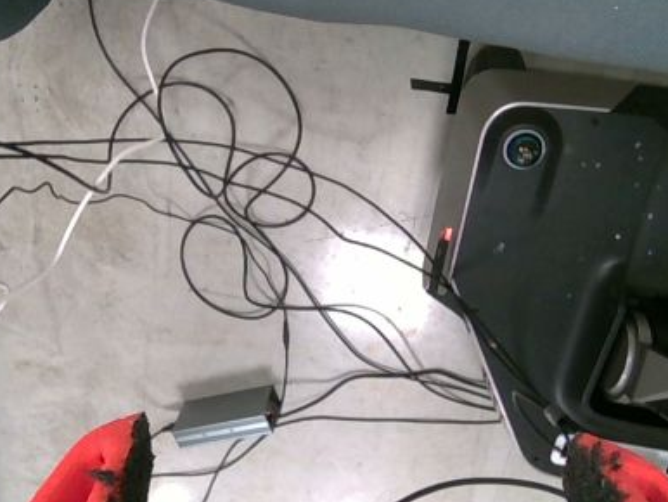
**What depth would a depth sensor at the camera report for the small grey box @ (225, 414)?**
1.38 m from the camera.

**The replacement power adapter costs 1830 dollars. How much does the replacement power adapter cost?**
1830 dollars

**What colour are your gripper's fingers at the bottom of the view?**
They are red, with black tips.

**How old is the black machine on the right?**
I can't tell its age from the photo

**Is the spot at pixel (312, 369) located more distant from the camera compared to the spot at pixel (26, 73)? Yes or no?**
yes

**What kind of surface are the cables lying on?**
A smooth, pale grey floor

